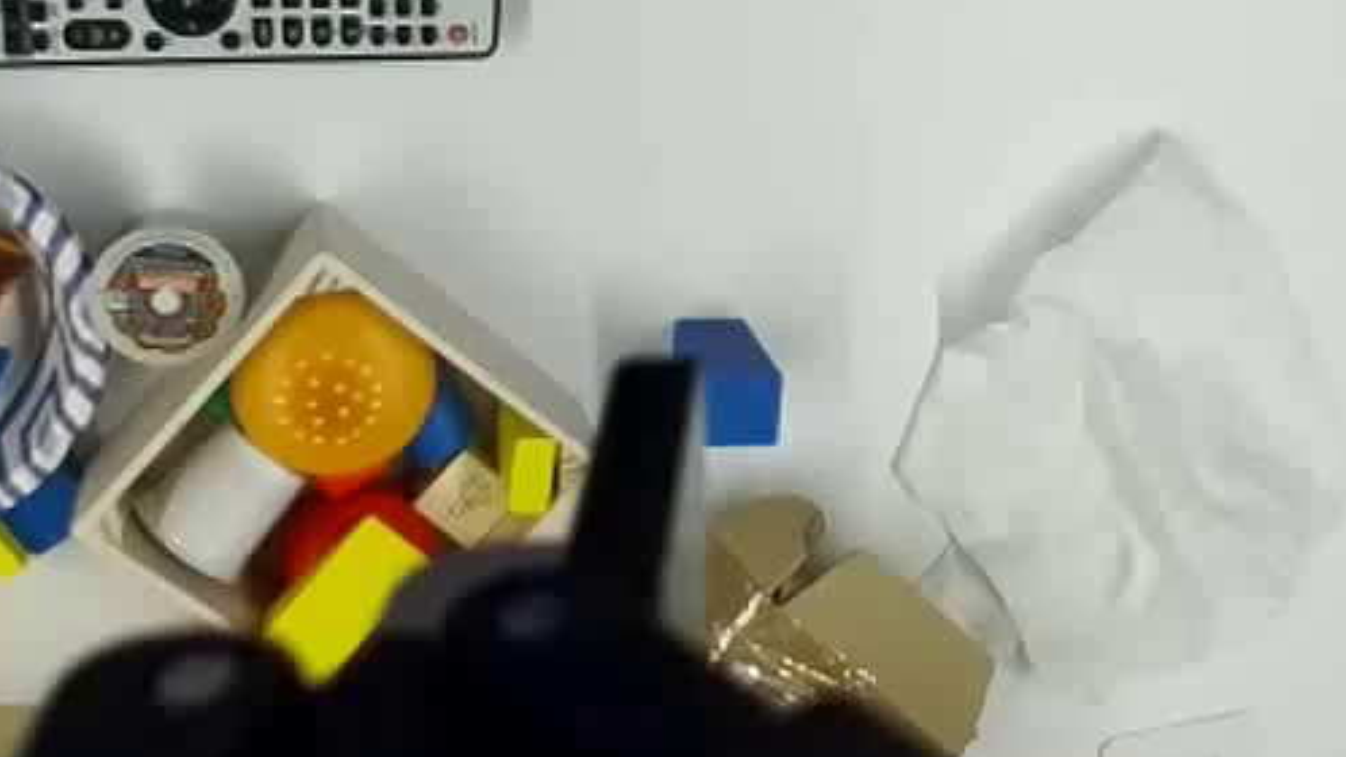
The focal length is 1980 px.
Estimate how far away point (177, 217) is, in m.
0.698
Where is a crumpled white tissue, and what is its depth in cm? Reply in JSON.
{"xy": [1133, 425], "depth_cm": 83.0}
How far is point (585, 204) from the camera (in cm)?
73.6
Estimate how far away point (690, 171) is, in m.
0.743
